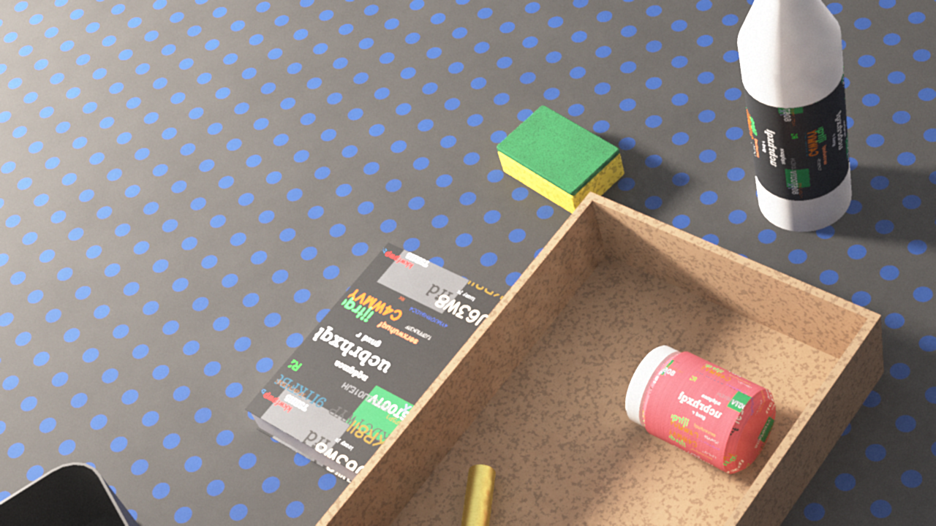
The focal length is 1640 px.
* **measured depth of the book seen at x=370, y=360:** 1.33m.
* **nearer item, the spot at pixel x=774, y=282 vs the spot at pixel x=180, y=41:** The spot at pixel x=774, y=282.
* **farther target (the jar seen at x=701, y=408, the sponge seen at x=560, y=158):** The sponge.
